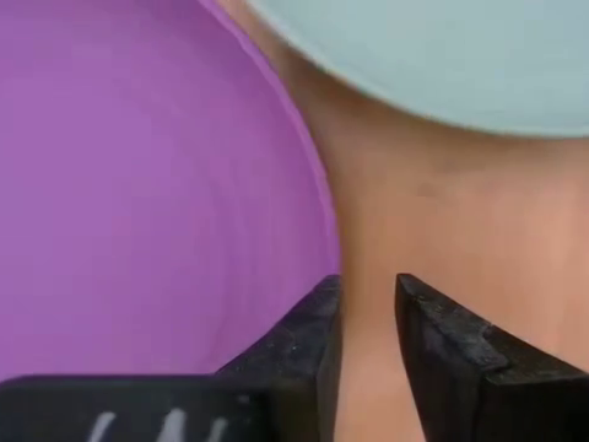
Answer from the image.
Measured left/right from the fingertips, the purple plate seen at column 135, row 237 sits 3.0 inches left.
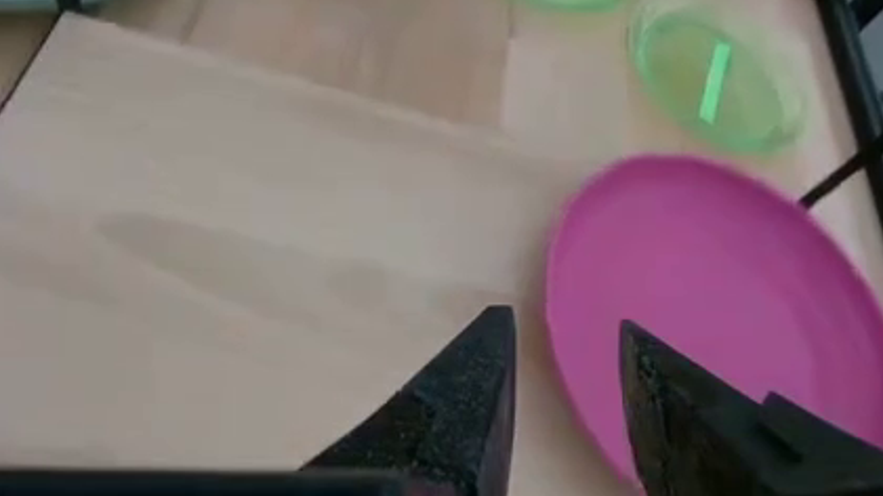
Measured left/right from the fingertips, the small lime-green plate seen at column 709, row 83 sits 6.0 inches right.
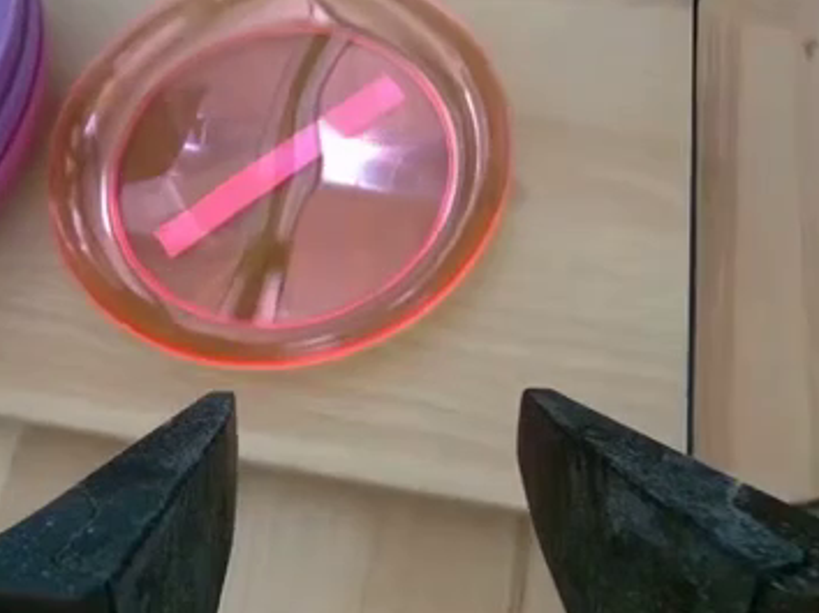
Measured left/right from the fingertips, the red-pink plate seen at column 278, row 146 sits 0.9 inches left.
